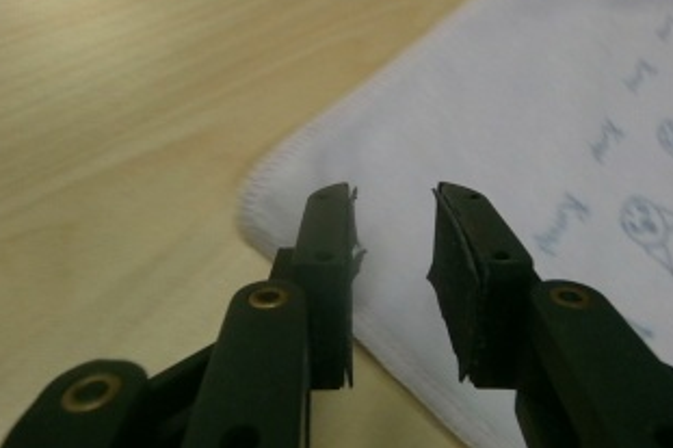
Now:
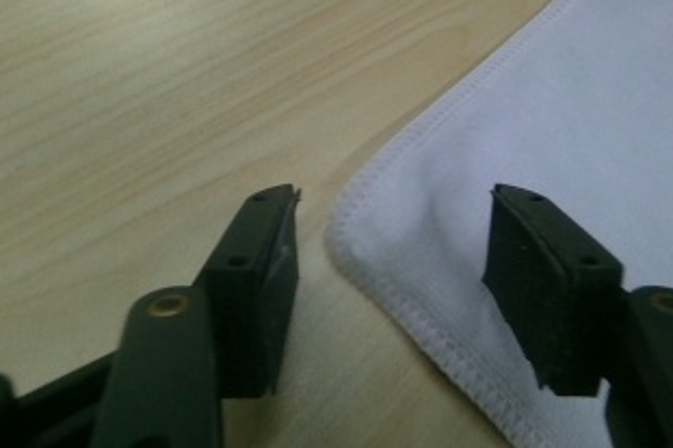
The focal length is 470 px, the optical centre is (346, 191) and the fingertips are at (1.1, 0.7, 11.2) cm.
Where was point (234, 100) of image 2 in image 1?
[161, 92]
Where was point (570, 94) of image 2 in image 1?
[446, 96]
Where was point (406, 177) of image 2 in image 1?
[304, 165]
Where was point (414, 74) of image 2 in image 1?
[317, 77]
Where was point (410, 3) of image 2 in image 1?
[317, 19]
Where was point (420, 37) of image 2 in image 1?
[324, 47]
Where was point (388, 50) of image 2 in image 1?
[296, 57]
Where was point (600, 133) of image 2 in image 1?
[469, 126]
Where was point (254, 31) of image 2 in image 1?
[180, 37]
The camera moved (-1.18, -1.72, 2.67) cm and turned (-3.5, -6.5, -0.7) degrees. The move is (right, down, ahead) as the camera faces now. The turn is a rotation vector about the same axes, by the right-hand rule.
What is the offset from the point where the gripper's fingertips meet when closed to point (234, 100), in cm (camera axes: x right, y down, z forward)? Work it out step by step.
Same point in image 1: (161, 92)
Lens distortion: small
With the camera's turn undone = (161, 92) rotated by (3.5, 6.5, 0.7) degrees = (219, 64)
Parallax in y = 64 - 100 = -36 px
Pixels from centre = 64 - 191 = -127 px
Depth = (focal length * move down - pixels from centre * move ahead) / parallax = (470 * (-1.72) - (-127) * 2.67) / (-36) = (-808.4 - (-339.09)) / (-36) = -469.31 / (-36) = 13.0 cm
Right of the camera = (x - centre x) * depth / focal length = (234 - 346) * 13.0 / 470 = -3.1 cm
Down from the camera = (y - centre y) * depth / focal length = (100 - 191) * 13.0 / 470 = -2.5 cm
Offset = (right, down, depth) - fingertips = (-3.1, -2.5, 13.0) - (1.1, 0.7, 11.2) = (-4.2, -3.2, 1.8) cm
Is that point where the fingertips would close? no
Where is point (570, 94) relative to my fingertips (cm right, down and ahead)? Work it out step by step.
Same point in image 1: (446, 96)
Lens distortion: small
With the camera's turn undone = (446, 96) rotated by (3.5, 6.5, 0.7) degrees = (507, 64)
Parallax in x = 507 - 570 = -63 px
Pixels from centre = 507 - 346 = 161 px
Depth = (focal length * move right - pixels from centre * move ahead) / parallax = (470 * (-1.18) - 161 * 2.67) / (-63) = (-554.6 - 429.87) / (-63) = -984.47 / (-63) = 15.6 cm
Right of the camera = (x - centre x) * depth / focal length = (570 - 346) * 15.6 / 470 = 7.4 cm
Down from the camera = (y - centre y) * depth / focal length = (94 - 191) * 15.6 / 470 = -3.2 cm
Offset = (right, down, depth) - fingertips = (7.4, -3.2, 15.6) - (1.1, 0.7, 11.2) = (6.3, -3.9, 4.4) cm
Is that point where the fingertips would close? no
